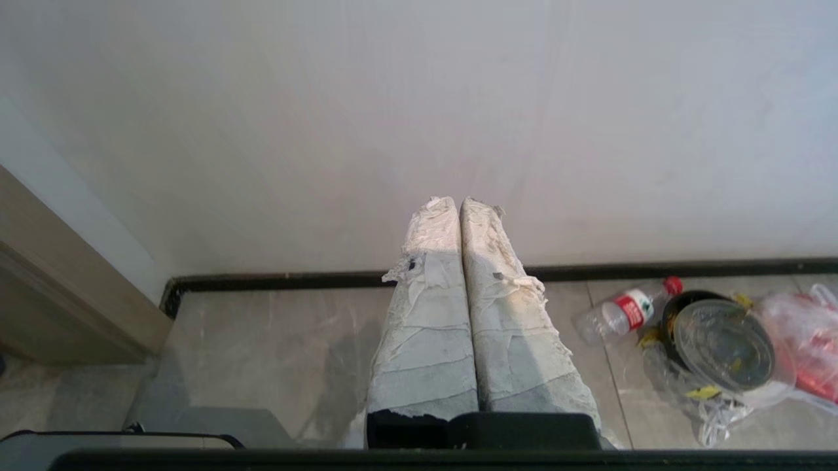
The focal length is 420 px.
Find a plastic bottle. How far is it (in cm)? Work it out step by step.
Position in the image: (626, 311)
Edges: (580, 334), (681, 284)
Size in the image = sqrt((681 - 580)^2 + (334 - 284)^2) = 113 px
Physical size ≈ 21.1 cm
Depth = focal length * physical size / size in the image = 420 * 21.1 / 113 = 78.4 cm
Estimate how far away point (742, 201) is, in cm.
68.5
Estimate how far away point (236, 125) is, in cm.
54.0
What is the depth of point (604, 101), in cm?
52.4
